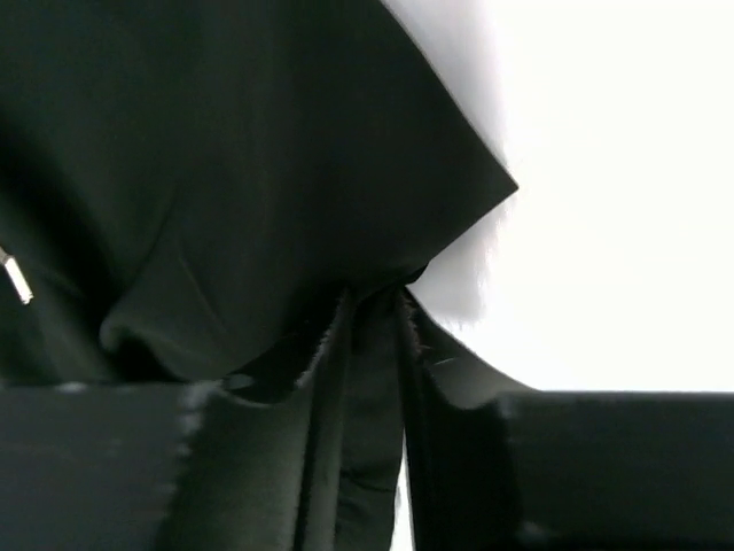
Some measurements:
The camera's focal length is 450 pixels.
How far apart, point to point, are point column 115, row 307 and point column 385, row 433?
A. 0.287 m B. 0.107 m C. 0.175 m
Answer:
B
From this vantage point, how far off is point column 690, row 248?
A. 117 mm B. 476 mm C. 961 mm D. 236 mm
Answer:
A
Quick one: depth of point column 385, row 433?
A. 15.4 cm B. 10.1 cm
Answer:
A
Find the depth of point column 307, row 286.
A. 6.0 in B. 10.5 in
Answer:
A
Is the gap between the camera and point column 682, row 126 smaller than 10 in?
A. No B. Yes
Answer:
B
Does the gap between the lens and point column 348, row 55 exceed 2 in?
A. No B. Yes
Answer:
B
